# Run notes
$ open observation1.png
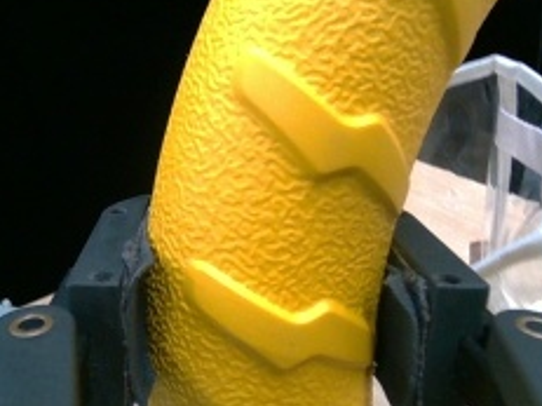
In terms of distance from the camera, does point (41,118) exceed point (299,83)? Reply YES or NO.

YES

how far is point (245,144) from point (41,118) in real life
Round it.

117 cm

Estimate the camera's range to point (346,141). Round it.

7 cm

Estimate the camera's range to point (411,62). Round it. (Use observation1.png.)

7 cm

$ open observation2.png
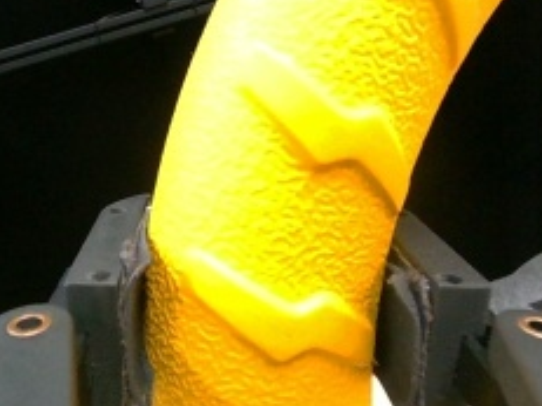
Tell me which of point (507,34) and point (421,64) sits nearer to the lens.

point (421,64)

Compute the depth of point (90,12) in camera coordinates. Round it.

93 cm

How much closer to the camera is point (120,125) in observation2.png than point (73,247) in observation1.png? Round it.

22 cm

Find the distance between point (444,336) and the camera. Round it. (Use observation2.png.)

8 cm

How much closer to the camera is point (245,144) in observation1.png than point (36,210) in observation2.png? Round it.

95 cm

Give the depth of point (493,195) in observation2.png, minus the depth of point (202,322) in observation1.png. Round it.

121 cm

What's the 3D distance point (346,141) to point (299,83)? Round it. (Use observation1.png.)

1 cm

